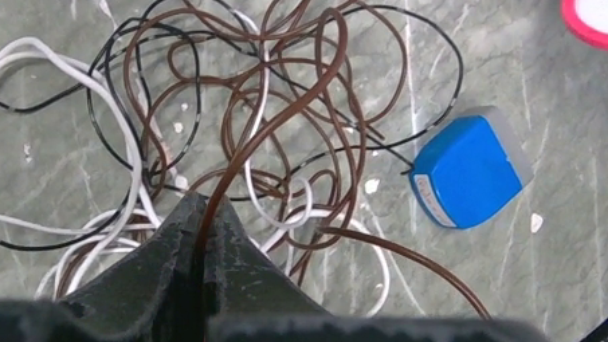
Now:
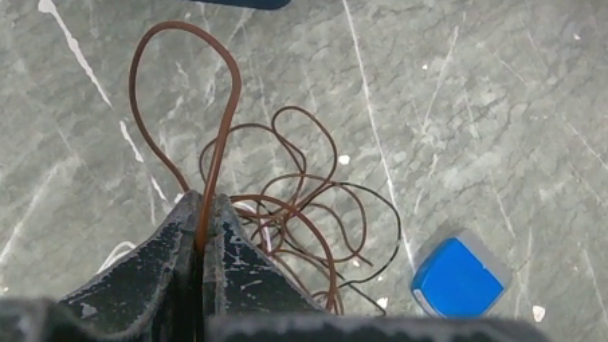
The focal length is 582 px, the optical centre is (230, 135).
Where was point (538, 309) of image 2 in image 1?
[537, 218]
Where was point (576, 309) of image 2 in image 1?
[572, 223]
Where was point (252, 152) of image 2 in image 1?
out of view
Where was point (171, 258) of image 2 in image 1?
on the gripper
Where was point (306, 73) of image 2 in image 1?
out of view
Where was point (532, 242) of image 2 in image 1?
[546, 138]
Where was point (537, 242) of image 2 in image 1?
[551, 139]
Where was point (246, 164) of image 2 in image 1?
out of view
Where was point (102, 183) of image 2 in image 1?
out of view
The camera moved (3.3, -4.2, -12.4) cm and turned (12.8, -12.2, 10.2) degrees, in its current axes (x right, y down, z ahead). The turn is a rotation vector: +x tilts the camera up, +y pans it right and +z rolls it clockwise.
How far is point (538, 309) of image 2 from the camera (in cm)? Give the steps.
Match in image 1: (537, 218)
Lens distortion: small
Without the rotation = (537, 218) rotated by (-12.8, 12.2, -10.2) degrees = (768, 300)
Parallax in x = 768 − 538 = 230 px
Pixels from centre = 768 − 230 = 538 px
Depth = (focal length × move right − pixels from centre × move ahead) / parallax = (582 × 3.3 − 538 × (-12.4)) / 230 = (1920.6 − (-6671.2)) / 230 = 8591.8 / 230 = 37.4 cm
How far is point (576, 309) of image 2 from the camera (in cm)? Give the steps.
Match in image 1: (572, 223)
Lens distortion: small
Without the rotation = (572, 223) rotated by (-12.8, 12.2, -10.2) degrees = (819, 300)
Parallax in x = 819 − 576 = 243 px
Pixels from centre = 819 − 230 = 589 px
Depth = (focal length × move right − pixels from centre × move ahead) / parallax = (582 × 3.3 − 589 × (-12.4)) / 243 = (1920.6 − (-7303.6)) / 243 = 9224.2 / 243 = 38.0 cm
